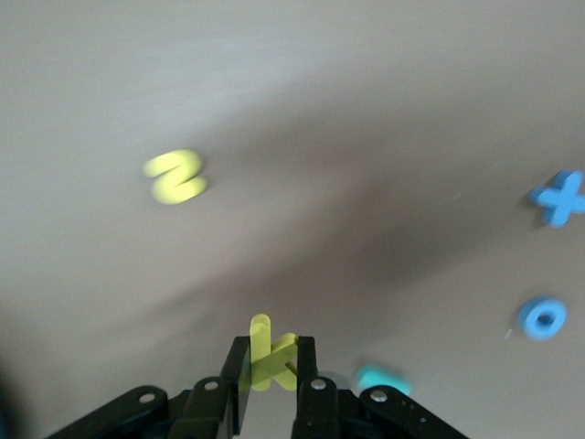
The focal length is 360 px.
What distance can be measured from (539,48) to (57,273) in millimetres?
276

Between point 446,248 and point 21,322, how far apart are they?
247mm

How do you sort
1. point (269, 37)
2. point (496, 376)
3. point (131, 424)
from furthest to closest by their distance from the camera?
point (496, 376)
point (269, 37)
point (131, 424)

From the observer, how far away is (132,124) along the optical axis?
0.173m

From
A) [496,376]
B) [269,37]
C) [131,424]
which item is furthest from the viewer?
[496,376]

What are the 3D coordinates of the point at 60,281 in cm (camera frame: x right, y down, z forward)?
(-13.0, 3.2, 19.5)

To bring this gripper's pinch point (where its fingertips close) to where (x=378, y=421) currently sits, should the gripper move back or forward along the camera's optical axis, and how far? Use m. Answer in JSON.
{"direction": "back", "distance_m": 0.063}

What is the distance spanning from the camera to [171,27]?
16.1 centimetres

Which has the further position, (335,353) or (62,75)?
(335,353)

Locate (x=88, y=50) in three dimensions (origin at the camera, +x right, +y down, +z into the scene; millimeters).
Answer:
(-95, -80, 162)

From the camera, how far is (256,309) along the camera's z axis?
0.676 ft

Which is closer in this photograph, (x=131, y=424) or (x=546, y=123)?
(x=131, y=424)

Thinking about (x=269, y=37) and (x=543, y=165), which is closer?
(x=269, y=37)

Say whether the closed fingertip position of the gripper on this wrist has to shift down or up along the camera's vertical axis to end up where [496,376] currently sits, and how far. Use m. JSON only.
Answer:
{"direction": "down", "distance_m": 0.038}

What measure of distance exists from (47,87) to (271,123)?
0.107 m

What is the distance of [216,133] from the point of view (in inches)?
6.92

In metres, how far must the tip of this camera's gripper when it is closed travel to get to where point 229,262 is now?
0.058

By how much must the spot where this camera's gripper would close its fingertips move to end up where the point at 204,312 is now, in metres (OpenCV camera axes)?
(-0.042, -0.011, 0.041)

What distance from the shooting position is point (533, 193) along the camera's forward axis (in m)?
0.193

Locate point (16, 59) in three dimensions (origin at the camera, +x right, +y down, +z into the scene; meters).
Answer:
(-0.128, -0.075, 0.162)

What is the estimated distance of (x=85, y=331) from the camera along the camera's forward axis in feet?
0.673

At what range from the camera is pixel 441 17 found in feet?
0.542

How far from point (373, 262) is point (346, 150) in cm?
6.5

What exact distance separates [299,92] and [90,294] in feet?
0.520

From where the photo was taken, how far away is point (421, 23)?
16.6cm

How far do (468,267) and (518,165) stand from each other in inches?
2.44

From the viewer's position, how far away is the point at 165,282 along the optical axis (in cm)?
19.8
